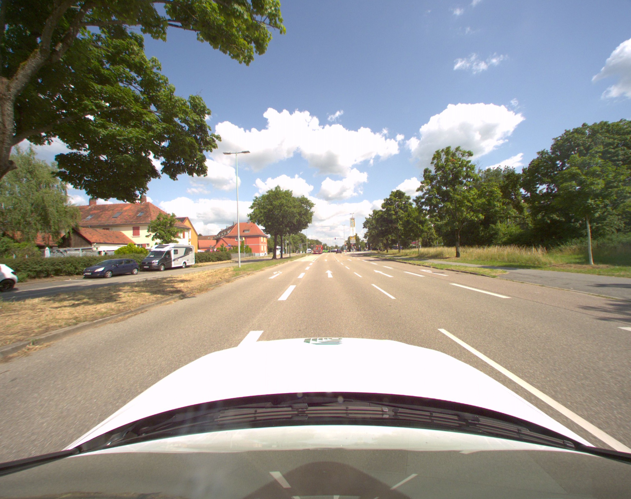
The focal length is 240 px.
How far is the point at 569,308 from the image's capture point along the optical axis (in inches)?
228

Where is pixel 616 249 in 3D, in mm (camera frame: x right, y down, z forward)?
(22021, 96, 17535)

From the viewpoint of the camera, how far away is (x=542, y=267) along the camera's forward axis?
554 inches

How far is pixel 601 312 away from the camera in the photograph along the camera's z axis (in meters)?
5.42

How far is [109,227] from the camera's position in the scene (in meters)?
36.7

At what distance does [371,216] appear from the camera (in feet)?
198

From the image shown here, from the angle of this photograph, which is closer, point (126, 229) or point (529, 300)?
point (529, 300)

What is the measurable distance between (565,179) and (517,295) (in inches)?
467

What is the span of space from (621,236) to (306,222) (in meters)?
36.4

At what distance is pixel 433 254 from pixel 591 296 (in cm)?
2494

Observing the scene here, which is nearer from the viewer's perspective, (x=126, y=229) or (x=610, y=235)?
(x=610, y=235)

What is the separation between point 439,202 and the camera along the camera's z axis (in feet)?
89.4

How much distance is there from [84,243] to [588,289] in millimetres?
45071

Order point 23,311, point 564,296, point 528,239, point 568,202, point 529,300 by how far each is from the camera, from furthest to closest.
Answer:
1. point 528,239
2. point 568,202
3. point 564,296
4. point 529,300
5. point 23,311

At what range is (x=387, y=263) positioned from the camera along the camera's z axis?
25.1m

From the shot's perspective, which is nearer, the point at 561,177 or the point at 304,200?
the point at 561,177

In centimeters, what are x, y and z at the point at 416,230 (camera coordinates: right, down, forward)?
(1500, -265, 3670)

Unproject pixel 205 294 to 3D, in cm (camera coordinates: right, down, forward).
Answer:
(-410, 166, 848)

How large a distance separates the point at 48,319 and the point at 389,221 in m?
47.8

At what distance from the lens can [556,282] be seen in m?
9.88

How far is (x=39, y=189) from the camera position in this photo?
26008 mm

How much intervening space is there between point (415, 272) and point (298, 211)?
2151 cm

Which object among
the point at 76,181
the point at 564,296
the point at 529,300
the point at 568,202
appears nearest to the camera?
the point at 529,300
